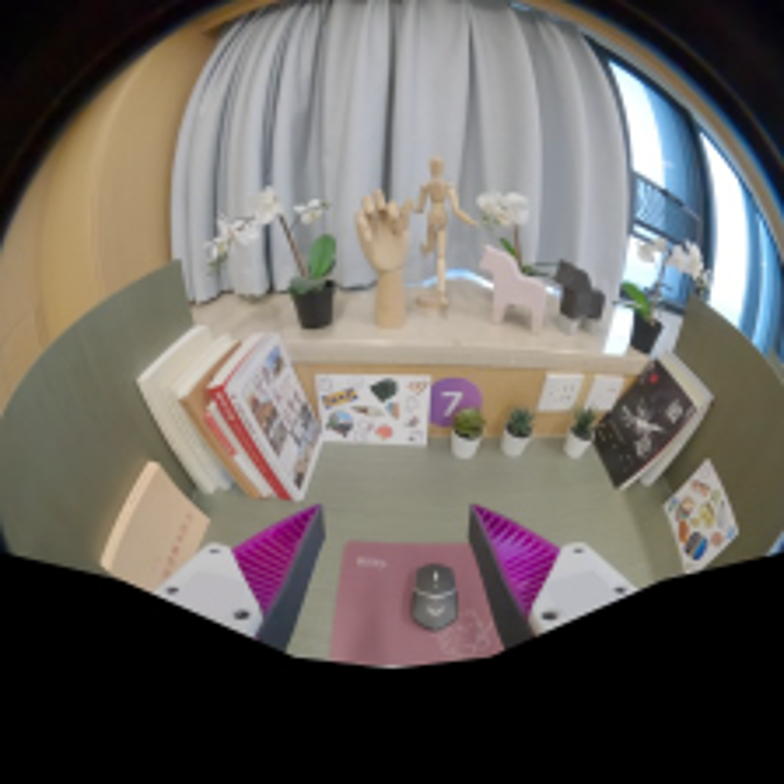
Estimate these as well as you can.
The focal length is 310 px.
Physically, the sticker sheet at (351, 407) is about 21.2 cm in length.
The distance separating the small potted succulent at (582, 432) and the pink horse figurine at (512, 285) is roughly 33.5 cm.
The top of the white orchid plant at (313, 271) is 46.8 cm above the table.
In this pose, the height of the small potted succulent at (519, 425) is 9.3 cm.
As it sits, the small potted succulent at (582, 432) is 9.7 cm tall.
